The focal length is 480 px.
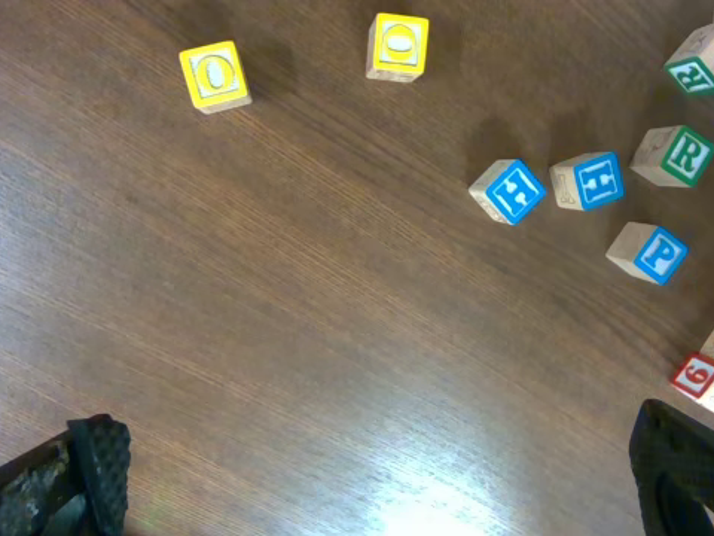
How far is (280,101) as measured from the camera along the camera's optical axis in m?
0.30

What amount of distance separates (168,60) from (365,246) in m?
0.16

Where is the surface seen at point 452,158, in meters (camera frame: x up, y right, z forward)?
(0.073, 0.064, 0.320)

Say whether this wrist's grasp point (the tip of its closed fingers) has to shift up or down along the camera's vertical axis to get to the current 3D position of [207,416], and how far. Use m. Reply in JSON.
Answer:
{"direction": "down", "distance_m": 0.068}

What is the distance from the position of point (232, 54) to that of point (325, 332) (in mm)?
181

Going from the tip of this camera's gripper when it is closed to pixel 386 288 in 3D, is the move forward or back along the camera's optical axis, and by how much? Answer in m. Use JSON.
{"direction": "forward", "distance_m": 0.236}

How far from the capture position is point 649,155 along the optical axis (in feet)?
1.04

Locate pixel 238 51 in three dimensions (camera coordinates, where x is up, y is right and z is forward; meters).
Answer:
(0.131, -0.071, 0.292)

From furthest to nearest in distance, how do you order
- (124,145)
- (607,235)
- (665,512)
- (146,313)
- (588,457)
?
(588,457)
(607,235)
(146,313)
(124,145)
(665,512)

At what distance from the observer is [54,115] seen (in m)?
0.29

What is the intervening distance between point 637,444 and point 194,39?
0.30 meters

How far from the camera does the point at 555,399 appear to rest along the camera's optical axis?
0.36 meters

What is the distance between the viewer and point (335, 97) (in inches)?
11.95

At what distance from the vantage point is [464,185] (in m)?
0.32

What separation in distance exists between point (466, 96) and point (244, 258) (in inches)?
7.03

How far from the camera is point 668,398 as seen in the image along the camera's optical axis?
0.38 m

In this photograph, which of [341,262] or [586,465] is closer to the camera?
[341,262]

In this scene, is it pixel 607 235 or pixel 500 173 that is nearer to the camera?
pixel 500 173

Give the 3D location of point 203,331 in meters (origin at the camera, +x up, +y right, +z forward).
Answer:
(-0.042, -0.102, 0.322)

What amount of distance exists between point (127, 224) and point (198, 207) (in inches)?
1.77

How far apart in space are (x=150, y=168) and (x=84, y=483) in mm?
253

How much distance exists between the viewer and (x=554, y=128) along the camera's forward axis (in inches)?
12.75

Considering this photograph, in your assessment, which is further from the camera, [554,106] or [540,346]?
[540,346]

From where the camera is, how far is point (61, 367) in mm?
315

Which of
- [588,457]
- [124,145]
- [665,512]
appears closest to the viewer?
[665,512]

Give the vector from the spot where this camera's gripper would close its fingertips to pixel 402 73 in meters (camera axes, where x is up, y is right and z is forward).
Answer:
(0.147, 0.026, 0.185)

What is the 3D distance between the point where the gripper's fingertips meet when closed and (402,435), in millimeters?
276
